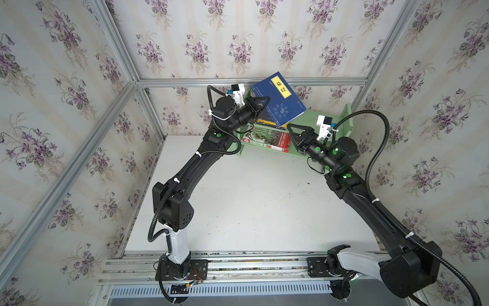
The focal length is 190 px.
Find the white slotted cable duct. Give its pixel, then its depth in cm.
(261, 289), 70.7 cm
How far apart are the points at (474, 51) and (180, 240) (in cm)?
106.7
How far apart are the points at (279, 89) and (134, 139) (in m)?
0.778
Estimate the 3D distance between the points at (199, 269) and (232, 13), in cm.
107.7
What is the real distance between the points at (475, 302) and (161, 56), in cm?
127.7
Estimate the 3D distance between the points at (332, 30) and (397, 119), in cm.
49.5
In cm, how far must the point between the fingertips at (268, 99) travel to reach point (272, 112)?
5.7
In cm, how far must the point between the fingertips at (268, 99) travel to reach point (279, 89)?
6.1
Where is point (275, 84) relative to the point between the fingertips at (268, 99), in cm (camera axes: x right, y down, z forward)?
2.8, -6.2, 1.8
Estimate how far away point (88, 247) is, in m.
0.678
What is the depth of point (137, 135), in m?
1.013
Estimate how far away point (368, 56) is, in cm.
91.9
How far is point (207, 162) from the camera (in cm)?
54.3
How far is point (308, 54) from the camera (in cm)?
92.1
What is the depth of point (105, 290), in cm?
69.6
